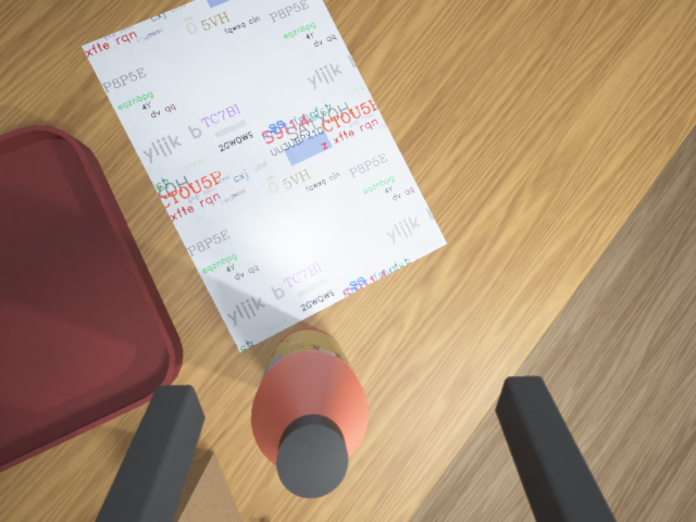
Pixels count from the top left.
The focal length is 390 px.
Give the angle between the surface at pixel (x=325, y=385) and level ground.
62°.
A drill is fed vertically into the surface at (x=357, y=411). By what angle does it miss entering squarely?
62°.
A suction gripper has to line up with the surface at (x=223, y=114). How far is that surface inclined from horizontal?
0°.
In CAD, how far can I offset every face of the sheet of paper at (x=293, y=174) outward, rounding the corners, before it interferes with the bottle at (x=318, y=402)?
0.5 cm.
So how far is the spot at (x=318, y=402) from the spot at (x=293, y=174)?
22.2 cm.
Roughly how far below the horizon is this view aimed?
83°.
